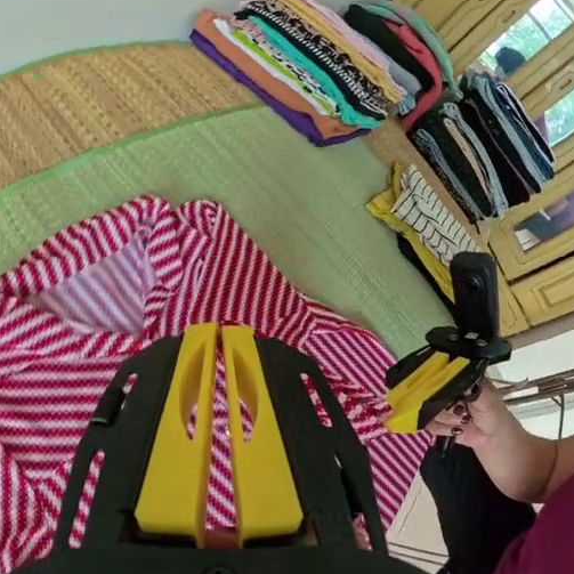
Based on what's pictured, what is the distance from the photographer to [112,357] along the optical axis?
42.5 centimetres

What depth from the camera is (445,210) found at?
122.5cm

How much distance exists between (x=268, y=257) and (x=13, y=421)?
0.575 metres

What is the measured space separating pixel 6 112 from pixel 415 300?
119.6 centimetres

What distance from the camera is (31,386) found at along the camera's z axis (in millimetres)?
340

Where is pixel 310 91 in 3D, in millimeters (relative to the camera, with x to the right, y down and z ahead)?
(97, -603, 920)

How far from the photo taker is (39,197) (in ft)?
1.503

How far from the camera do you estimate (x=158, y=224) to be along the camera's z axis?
0.534 m

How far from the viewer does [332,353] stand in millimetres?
672

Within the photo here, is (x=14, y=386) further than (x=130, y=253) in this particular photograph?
No

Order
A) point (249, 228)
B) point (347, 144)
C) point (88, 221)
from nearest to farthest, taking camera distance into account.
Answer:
point (88, 221) < point (249, 228) < point (347, 144)

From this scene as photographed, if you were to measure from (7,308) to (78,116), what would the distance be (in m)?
0.491

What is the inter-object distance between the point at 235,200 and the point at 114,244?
315mm

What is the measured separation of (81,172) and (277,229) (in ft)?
1.466

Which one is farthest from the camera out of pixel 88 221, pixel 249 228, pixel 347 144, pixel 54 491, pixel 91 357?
pixel 347 144

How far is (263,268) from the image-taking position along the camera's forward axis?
0.662 m

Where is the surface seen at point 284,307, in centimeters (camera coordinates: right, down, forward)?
(-0.4, 4.1, 65.0)

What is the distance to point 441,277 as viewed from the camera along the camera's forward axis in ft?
3.271

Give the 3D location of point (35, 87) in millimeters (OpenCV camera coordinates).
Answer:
(-557, -519, 540)

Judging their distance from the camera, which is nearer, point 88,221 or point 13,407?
point 13,407

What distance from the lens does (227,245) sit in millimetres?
634

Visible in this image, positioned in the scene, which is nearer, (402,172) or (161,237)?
(161,237)

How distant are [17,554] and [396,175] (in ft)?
4.827
